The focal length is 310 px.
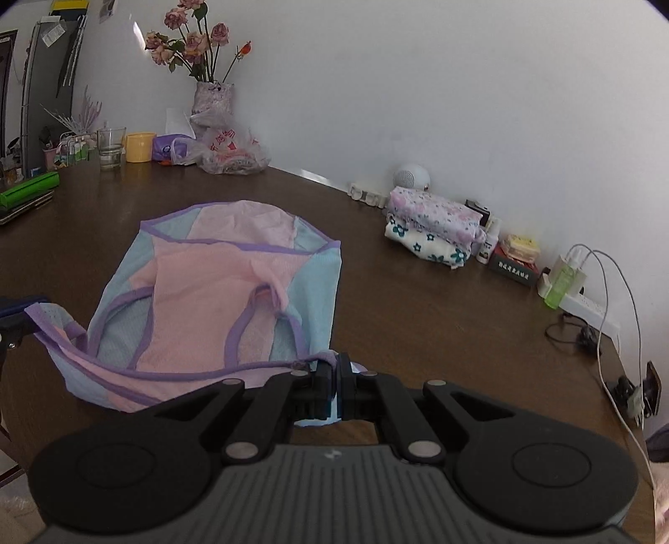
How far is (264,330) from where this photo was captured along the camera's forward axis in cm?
28.7

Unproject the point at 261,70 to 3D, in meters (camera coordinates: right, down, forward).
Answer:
(-0.220, -0.645, 0.764)

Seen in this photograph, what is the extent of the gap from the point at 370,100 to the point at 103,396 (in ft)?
2.514

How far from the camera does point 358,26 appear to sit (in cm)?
58.8

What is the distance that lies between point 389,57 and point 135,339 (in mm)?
755

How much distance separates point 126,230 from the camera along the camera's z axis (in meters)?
0.387

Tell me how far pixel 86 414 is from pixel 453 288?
0.474m

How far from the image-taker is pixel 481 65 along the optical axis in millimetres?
501

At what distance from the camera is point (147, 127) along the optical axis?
3.585 feet

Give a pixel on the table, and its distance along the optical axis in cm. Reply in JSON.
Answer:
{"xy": [418, 318], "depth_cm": 36.7}

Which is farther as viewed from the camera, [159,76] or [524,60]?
[159,76]

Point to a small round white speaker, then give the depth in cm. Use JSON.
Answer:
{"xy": [410, 178], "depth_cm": 62.3}

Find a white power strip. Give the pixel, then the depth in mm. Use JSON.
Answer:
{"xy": [590, 308], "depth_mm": 471}

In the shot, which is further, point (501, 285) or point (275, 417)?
point (501, 285)

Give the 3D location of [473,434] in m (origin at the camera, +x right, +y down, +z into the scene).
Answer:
(0.030, 0.032, 0.057)

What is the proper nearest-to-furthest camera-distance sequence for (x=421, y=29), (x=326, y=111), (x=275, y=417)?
(x=275, y=417)
(x=421, y=29)
(x=326, y=111)

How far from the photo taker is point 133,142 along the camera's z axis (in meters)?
0.665

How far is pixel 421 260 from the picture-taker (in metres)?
0.516

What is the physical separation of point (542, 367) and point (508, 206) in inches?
15.90

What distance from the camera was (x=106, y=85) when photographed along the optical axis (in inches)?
51.41
